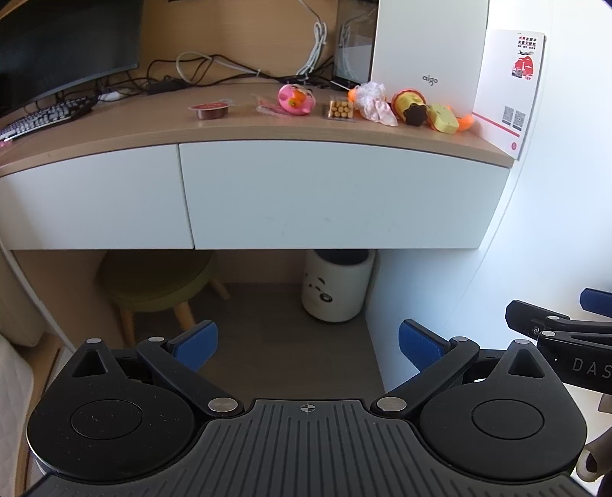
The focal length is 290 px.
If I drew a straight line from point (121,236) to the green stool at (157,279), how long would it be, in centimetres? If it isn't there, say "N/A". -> around 40.9 cm
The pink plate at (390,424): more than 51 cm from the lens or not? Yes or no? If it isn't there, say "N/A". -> N/A
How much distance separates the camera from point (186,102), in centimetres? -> around 43.1 cm
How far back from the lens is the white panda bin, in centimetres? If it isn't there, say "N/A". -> around 92.3 cm
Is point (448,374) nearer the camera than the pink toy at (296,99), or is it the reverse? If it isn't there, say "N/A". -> point (448,374)
